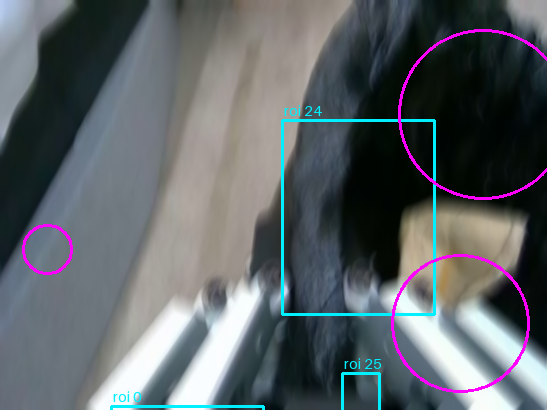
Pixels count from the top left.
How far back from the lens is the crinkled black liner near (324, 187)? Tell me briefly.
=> Close to 106 millimeters.
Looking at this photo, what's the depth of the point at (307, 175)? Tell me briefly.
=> Around 108 millimeters.
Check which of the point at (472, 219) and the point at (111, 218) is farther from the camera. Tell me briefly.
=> The point at (111, 218), by depth.
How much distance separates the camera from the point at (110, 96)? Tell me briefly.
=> 495 millimeters or so.
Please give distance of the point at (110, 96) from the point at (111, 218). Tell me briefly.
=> Roughly 164 millimeters in a straight line.
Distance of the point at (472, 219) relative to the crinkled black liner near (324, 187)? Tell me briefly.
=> They're about 137 millimeters apart.
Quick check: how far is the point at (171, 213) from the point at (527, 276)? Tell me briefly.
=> Somewhere around 558 millimeters.
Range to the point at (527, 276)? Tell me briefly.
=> Close to 187 millimeters.
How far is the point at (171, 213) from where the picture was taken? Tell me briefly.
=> The camera is 587 millimeters from the point at (171, 213).
